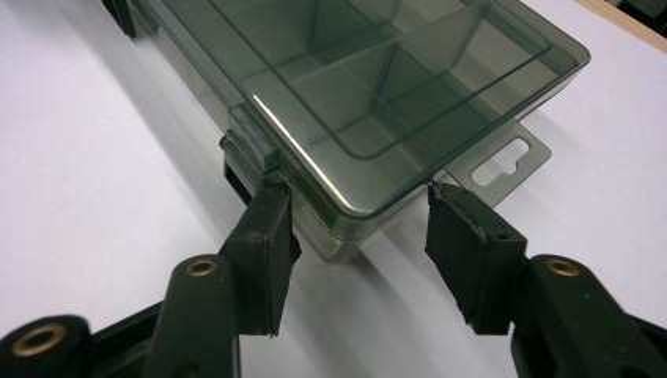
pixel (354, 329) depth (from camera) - 11.5 cm
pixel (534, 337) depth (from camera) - 6.1 cm
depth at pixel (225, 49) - 9.3 cm
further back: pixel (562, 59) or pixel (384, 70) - Pixel (562, 59)
